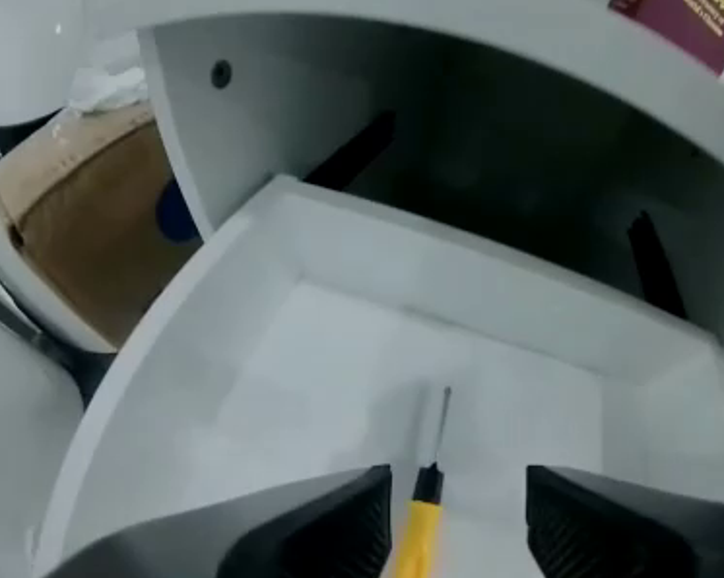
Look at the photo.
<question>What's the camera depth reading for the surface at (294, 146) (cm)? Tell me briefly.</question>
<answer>Close to 21 cm.</answer>
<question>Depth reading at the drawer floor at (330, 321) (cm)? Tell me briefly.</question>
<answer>That's 21 cm.</answer>
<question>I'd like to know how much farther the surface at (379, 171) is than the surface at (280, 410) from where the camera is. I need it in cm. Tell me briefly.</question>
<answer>The surface at (379, 171) is farther by 19 cm.</answer>
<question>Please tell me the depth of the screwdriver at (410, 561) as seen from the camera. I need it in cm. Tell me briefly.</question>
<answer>Approximately 11 cm.</answer>
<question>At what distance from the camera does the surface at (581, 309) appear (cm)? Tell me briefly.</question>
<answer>I'd say 14 cm.</answer>
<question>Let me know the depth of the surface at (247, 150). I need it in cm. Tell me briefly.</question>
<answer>It's about 18 cm away.</answer>
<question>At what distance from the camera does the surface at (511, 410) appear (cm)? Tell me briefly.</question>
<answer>Maybe 16 cm.</answer>
